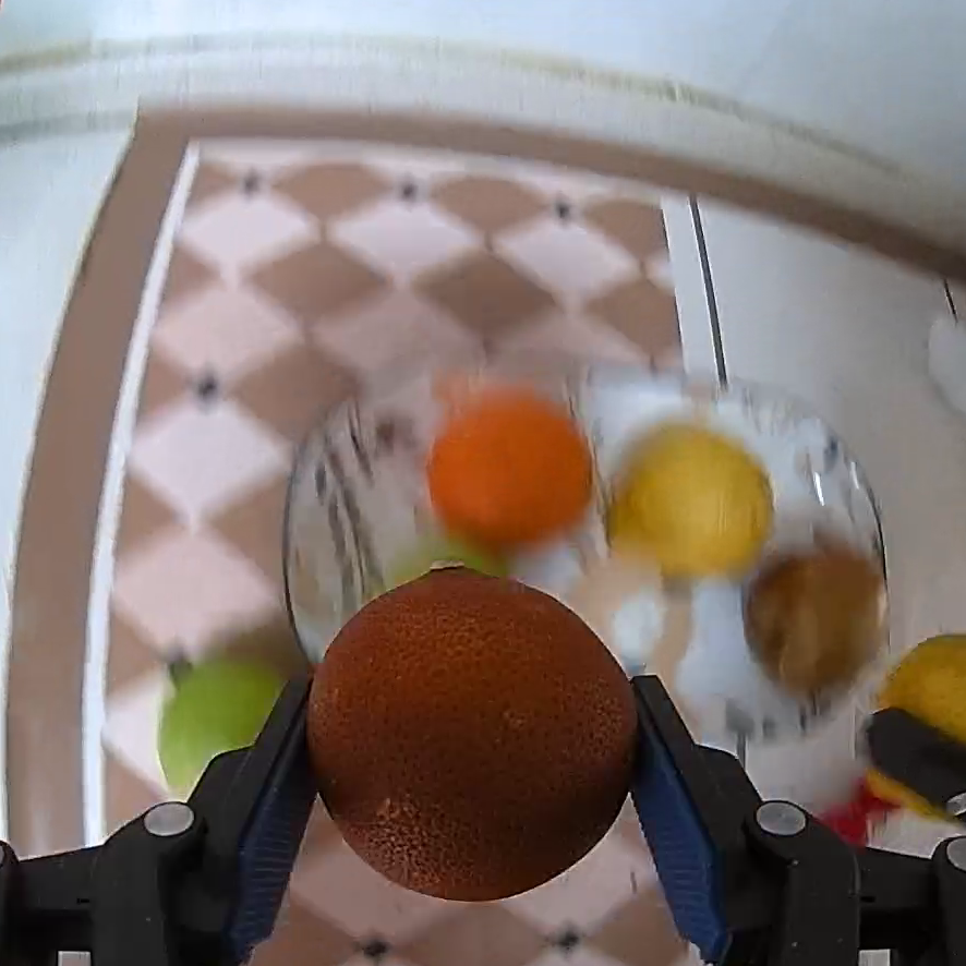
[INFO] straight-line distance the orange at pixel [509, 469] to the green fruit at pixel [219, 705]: 13.2 cm
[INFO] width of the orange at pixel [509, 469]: 6.1 cm
